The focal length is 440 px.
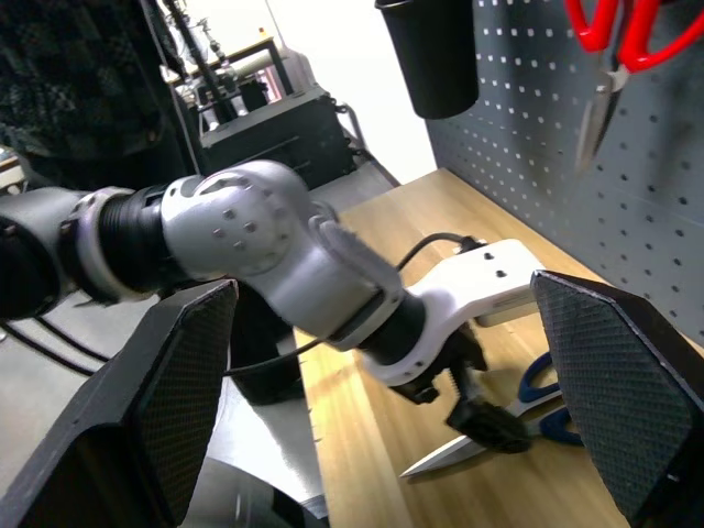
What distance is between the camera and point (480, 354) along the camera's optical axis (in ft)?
0.909

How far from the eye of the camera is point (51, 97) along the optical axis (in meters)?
0.706

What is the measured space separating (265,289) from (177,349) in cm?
16.1

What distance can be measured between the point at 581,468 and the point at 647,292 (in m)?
0.163

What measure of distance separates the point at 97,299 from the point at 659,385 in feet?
0.849

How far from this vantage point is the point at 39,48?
26.55 inches

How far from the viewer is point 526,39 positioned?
1.176 ft

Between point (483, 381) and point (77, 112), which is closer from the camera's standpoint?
point (483, 381)

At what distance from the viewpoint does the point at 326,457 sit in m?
0.329

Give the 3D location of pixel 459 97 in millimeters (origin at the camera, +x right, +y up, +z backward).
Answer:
(97, 144, -372)

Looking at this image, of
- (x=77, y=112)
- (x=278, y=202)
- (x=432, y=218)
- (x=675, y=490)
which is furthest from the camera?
(x=77, y=112)

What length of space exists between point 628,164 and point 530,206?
0.176m

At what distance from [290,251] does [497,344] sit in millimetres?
227

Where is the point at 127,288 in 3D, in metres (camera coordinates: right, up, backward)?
(-0.121, -0.013, -0.240)

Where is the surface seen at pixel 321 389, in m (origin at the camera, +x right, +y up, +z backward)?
(-0.022, -0.112, -0.390)

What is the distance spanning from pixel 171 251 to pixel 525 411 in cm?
26.0

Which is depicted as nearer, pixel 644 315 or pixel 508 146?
pixel 644 315

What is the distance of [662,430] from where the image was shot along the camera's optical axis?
0.062 m

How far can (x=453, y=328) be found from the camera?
0.822 feet

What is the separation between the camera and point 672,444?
0.198ft

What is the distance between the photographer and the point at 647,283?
0.343 m

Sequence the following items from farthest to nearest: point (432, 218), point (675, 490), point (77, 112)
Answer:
point (77, 112) → point (432, 218) → point (675, 490)

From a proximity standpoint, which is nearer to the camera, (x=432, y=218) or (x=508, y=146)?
(x=508, y=146)
